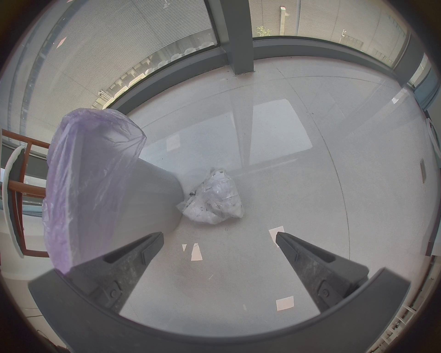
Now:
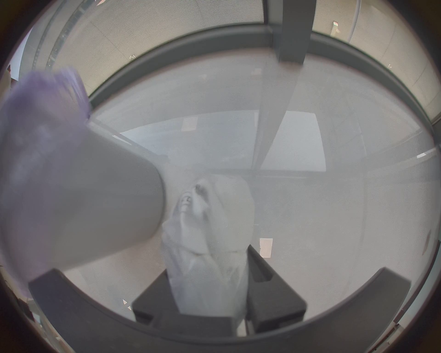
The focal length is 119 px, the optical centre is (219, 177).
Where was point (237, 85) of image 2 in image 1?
[210, 101]
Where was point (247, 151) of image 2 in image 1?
[229, 142]
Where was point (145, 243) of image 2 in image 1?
[175, 232]
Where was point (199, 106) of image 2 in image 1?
[189, 122]
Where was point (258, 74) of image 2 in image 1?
[223, 88]
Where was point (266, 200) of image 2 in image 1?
[250, 168]
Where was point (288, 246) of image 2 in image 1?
[277, 193]
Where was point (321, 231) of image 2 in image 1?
[297, 177]
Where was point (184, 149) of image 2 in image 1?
[187, 154]
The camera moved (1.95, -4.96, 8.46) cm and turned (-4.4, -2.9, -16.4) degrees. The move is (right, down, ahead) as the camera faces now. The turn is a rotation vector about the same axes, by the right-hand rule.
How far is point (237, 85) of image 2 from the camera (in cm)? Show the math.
In image 1: (210, 101)
Lens distortion: too large to triangulate
Estimated depth ≈ 20.3 cm
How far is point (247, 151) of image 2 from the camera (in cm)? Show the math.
In image 1: (229, 142)
Lens distortion: small
Corrected for the turn = (229, 142) rotated by (4.4, 2.9, 16.4) degrees = (246, 137)
Parallax in y = 137 - 151 = -14 px
Pixels from centre = 137 - 177 = -40 px
Depth = (focal length × move down - pixels from centre × move ahead) / parallax = (119 × (-4.96) - (-40) × 8.46) / (-14) = (-590.24 - (-338.4)) / (-14) = -251.84 / (-14) = 18.0 cm
